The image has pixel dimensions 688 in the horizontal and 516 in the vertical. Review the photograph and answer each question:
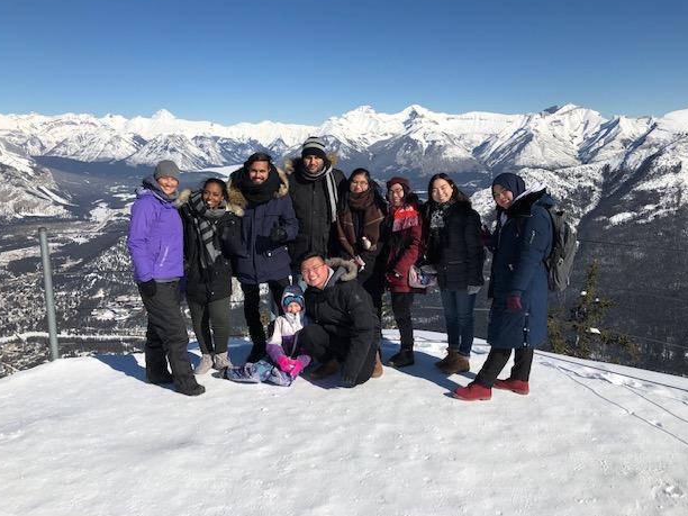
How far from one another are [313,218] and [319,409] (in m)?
2.23

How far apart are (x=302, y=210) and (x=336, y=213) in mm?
411

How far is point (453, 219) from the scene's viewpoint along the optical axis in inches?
218

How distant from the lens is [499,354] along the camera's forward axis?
16.7 ft

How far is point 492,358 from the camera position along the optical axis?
16.8 ft

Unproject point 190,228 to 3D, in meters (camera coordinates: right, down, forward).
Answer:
(-1.74, -0.33, 5.60)

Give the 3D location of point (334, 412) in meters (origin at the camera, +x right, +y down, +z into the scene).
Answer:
(-0.10, 1.57, 5.01)

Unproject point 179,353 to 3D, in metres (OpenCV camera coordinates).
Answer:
(-1.85, 1.07, 5.55)

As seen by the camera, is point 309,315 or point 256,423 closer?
point 256,423

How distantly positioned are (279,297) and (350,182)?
1.67 meters

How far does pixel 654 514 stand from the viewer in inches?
132

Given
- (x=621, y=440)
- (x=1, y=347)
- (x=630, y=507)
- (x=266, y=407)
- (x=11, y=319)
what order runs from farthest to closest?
(x=11, y=319) → (x=1, y=347) → (x=266, y=407) → (x=621, y=440) → (x=630, y=507)

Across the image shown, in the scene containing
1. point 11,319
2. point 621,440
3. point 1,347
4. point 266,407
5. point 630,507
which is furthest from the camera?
point 11,319

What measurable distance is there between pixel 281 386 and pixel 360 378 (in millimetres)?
923

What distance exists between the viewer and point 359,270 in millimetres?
5941

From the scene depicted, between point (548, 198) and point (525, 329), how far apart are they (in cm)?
133

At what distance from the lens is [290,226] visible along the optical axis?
5727 millimetres

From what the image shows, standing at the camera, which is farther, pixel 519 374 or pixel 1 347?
pixel 1 347

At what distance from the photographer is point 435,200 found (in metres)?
5.60

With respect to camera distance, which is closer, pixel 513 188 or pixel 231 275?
pixel 513 188

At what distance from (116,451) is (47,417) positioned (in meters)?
1.31

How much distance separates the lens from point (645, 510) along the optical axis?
133 inches

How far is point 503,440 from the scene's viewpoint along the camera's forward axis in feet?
14.3
